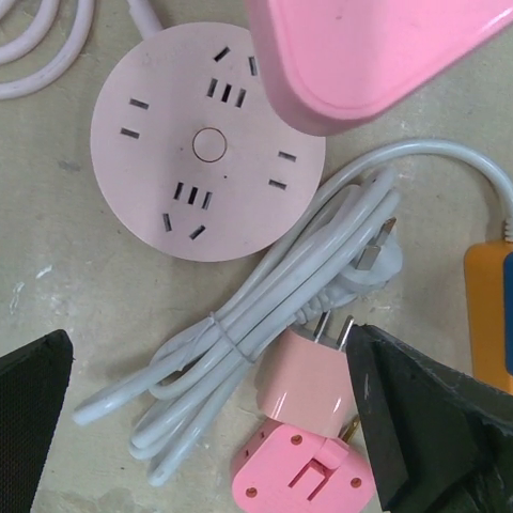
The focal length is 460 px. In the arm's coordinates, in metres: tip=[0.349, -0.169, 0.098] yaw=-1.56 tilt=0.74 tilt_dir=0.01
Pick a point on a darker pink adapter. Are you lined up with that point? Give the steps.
Darker pink adapter: pixel (299, 476)
Going straight down, the gripper lands at: (222, 291)
Offset right in the picture: about 0.040 m
Offset up in the picture: about -0.092 m
Picture right, in the arm's axes = (cos(yaw), sin(yaw)) = (cos(-1.56), sin(-1.56)) = (0.011, -1.000)
Picture up, in the arm's axes = (-sin(yaw), cos(yaw)) = (1.000, 0.011)
Move = offset right * picture right + offset up * picture up = 0.040 * (0.011, -1.000) + (-0.092) * (1.000, 0.011) = (-0.092, -0.041) m
Goal = tip + move = (0.349, -0.169) + (-0.092, -0.041) = (0.257, -0.210) m
Distance to move = sqrt((-0.092)^2 + (-0.041)^2) = 0.101 m
Lined up (within 0.02 m)? 0.101 >= 0.02, so no
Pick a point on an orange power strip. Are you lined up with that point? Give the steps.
Orange power strip: pixel (486, 310)
Going straight down, the gripper lands at: (222, 291)
Offset right in the picture: about 0.131 m
Offset up in the picture: about -0.006 m
Picture right, in the arm's axes = (cos(yaw), sin(yaw)) = (cos(-1.56), sin(-1.56)) = (0.011, -1.000)
Picture up, in the arm's axes = (-sin(yaw), cos(yaw)) = (1.000, 0.011)
Move = offset right * picture right + offset up * picture up = 0.131 * (0.011, -1.000) + (-0.006) * (1.000, 0.011) = (-0.005, -0.131) m
Goal = tip + move = (0.349, -0.169) + (-0.005, -0.131) = (0.344, -0.300) m
Distance to move = sqrt((-0.005)^2 + (-0.131)^2) = 0.131 m
Lined up (within 0.02 m)? 0.131 >= 0.02, so no
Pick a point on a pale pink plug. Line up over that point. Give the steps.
Pale pink plug: pixel (305, 390)
Going straight down, the gripper lands at: (222, 291)
Offset right in the picture: about 0.040 m
Offset up in the picture: about -0.042 m
Picture right, in the arm's axes = (cos(yaw), sin(yaw)) = (cos(-1.56), sin(-1.56)) = (0.011, -1.000)
Picture up, in the arm's axes = (-sin(yaw), cos(yaw)) = (1.000, 0.011)
Move = offset right * picture right + offset up * picture up = 0.040 * (0.011, -1.000) + (-0.042) * (1.000, 0.011) = (-0.042, -0.040) m
Goal = tip + move = (0.349, -0.169) + (-0.042, -0.040) = (0.307, -0.209) m
Distance to move = sqrt((-0.042)^2 + (-0.040)^2) = 0.058 m
Already lined up (within 0.02 m)? 0.058 >= 0.02, so no
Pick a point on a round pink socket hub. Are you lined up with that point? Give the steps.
Round pink socket hub: pixel (198, 139)
Going straight down, the gripper lands at: (222, 291)
Offset right in the picture: about -0.010 m
Offset up in the picture: about 0.071 m
Picture right, in the arm's axes = (cos(yaw), sin(yaw)) = (cos(-1.56), sin(-1.56)) = (0.011, -1.000)
Picture up, in the arm's axes = (-sin(yaw), cos(yaw)) = (1.000, 0.011)
Move = offset right * picture right + offset up * picture up = -0.010 * (0.011, -1.000) + 0.071 * (1.000, 0.011) = (0.071, 0.011) m
Goal = tip + move = (0.349, -0.169) + (0.071, 0.011) = (0.420, -0.158) m
Distance to move = sqrt(0.071^2 + 0.011^2) = 0.072 m
Lined up (within 0.02 m)? 0.072 >= 0.02, so no
